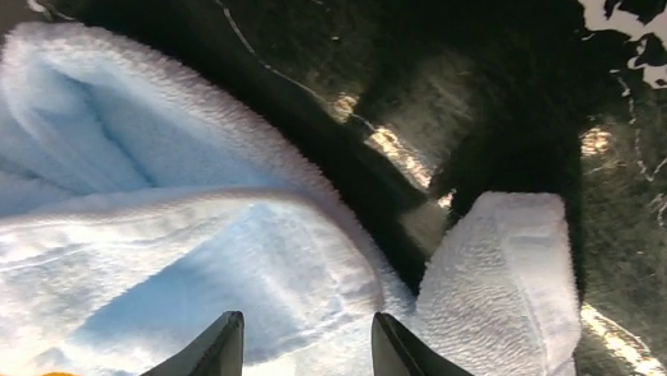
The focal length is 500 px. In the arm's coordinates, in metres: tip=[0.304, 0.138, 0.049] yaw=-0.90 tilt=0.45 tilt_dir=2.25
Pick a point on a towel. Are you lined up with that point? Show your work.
Towel: at (113, 204)
Going straight down, the gripper lands at: (330, 285)
Error right in the image ≈ -0.058 m
Error up in the image ≈ 0.030 m
Image right, in the arm's axes = (cos(yaw), sin(yaw)) = (cos(-0.90), sin(-0.90)) = (0.622, -0.783)
Image up, in the arm's axes = (-sin(yaw), cos(yaw)) = (0.783, 0.622)
Move = error right · image right + error up · image up = -0.058 · (0.622, -0.783) + 0.030 · (0.783, 0.622) = (-0.013, 0.064) m
Goal = tip + move = (0.304, 0.138) + (-0.013, 0.064) = (0.291, 0.202) m
Distance to move = √((-0.013)² + 0.064²) = 0.065 m
Lined up (within 0.02 m)? 0.065 ≥ 0.02, so no
